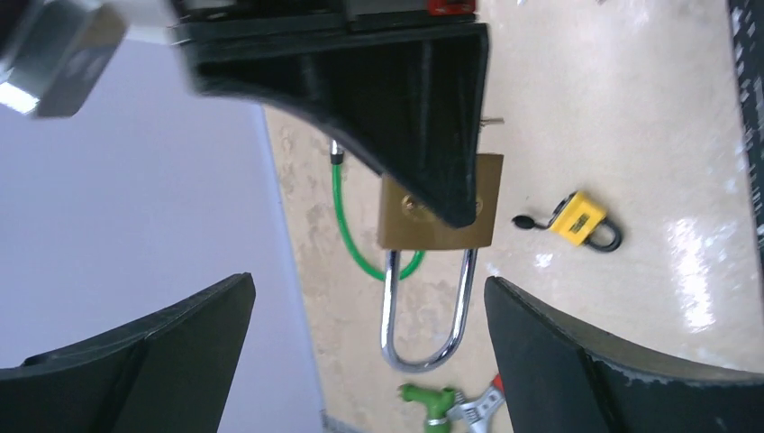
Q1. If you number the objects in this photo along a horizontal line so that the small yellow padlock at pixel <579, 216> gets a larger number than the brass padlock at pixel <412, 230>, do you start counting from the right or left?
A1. Left.

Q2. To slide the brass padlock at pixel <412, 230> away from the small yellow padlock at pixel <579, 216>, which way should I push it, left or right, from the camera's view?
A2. Left.

